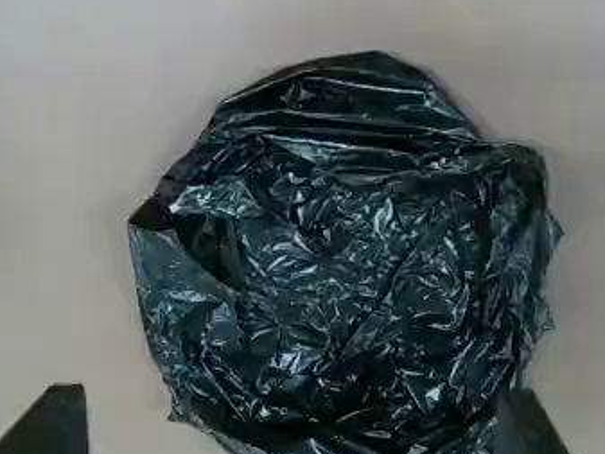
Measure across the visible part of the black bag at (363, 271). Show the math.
Actual span ≈ 32.7 cm
Edge pixels: (230, 452), (471, 125)
Span in pixels = √((471 - 230)² + (452 - 125)²) = 406 px
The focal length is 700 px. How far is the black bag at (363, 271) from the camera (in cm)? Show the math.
Distance from the camera = focal length × actual span / span in pixels = 700 × 32.7 / 406 = 56.4 cm
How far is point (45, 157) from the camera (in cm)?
56.5
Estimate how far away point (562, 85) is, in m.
0.555
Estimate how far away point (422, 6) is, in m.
0.540
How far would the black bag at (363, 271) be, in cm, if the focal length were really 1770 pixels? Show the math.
Distance from the camera = focal length × actual span / span in pixels = 1770 × 32.7 / 406 = 142.6 cm
